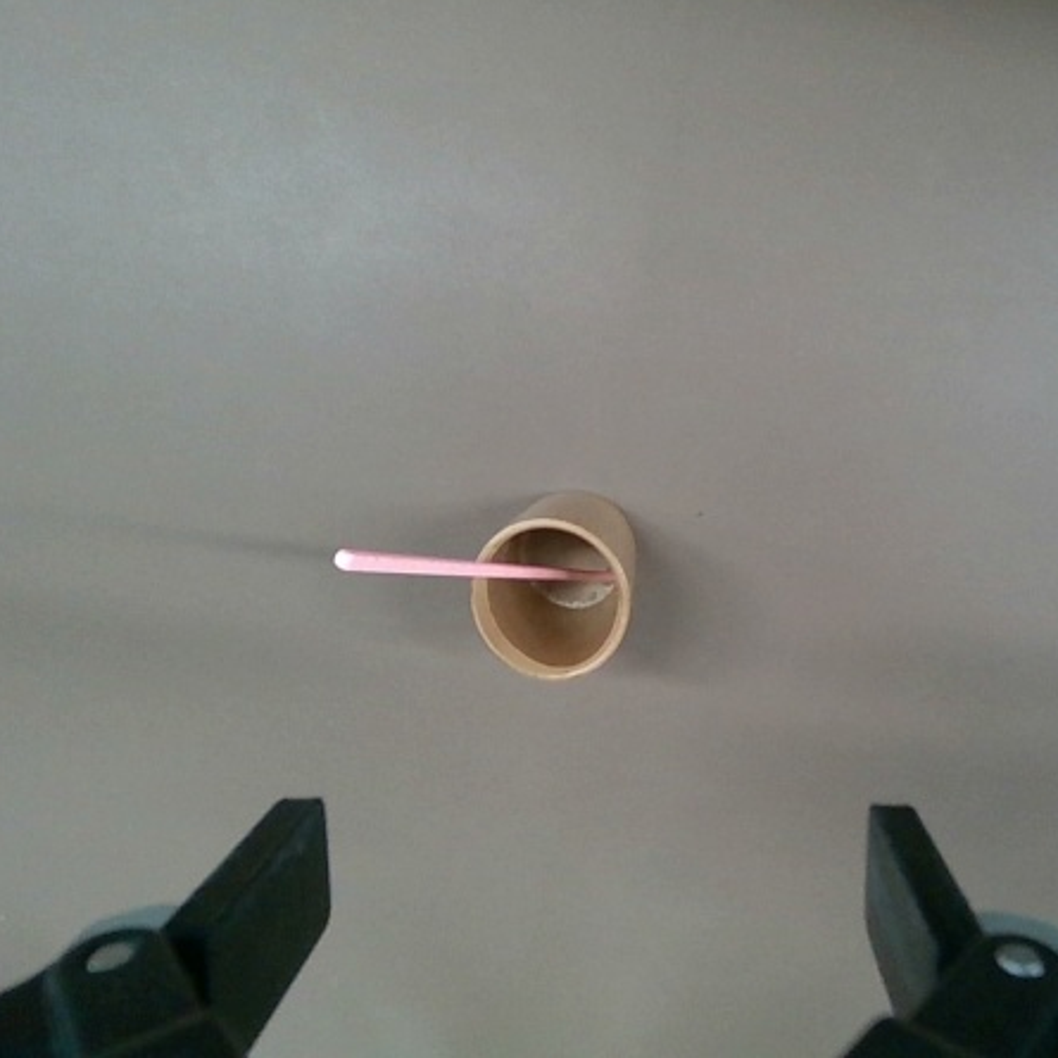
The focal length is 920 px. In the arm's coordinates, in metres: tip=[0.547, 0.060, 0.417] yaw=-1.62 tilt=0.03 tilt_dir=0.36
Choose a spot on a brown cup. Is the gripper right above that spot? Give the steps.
Brown cup: pixel (552, 631)
Going straight down, the gripper lands at: (650, 526)
Gap right in the picture ~ -0.055 m
Gap up in the picture ~ -0.051 m
Picture right, in the arm's axes = (cos(yaw), sin(yaw)) = (cos(-1.62), sin(-1.62)) = (-0.049, -0.999)
Picture up, in the arm's axes = (-sin(yaw), cos(yaw)) = (0.999, -0.049)
Move = gap right * picture right + gap up * picture up = -0.055 * (-0.049, -0.999) + (-0.051) * (0.999, -0.049) = (-0.048, 0.057) m
Target = tip + move = (0.547, 0.060) + (-0.048, 0.057) = (0.499, 0.117) m
Distance to move = sqrt((-0.048)**2 + 0.057**2) = 0.075 m
Lined up (within 0.02 m)? 0.075 >= 0.02, so no
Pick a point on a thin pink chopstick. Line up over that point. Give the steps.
Thin pink chopstick: pixel (353, 559)
Going straight down, the gripper lands at: (650, 526)
Gap right in the picture ~ -0.118 m
Gap up in the picture ~ 0.014 m (as if seen from straight overhead; perspective puts the point's pixel below the landing spot)
Picture right, in the arm's axes = (cos(yaw), sin(yaw)) = (cos(-1.62), sin(-1.62)) = (-0.049, -0.999)
Picture up, in the arm's axes = (-sin(yaw), cos(yaw)) = (0.999, -0.049)
Move = gap right * picture right + gap up * picture up = -0.118 * (-0.049, -0.999) + 0.014 * (0.999, -0.049) = (0.020, 0.117) m
Target = tip + move = (0.547, 0.060) + (0.020, 0.117) = (0.567, 0.177) m
Distance to move = sqrt(0.020**2 + 0.117**2) = 0.119 m
Lined up before moving (within 0.02 m)? 0.119 >= 0.02, so no
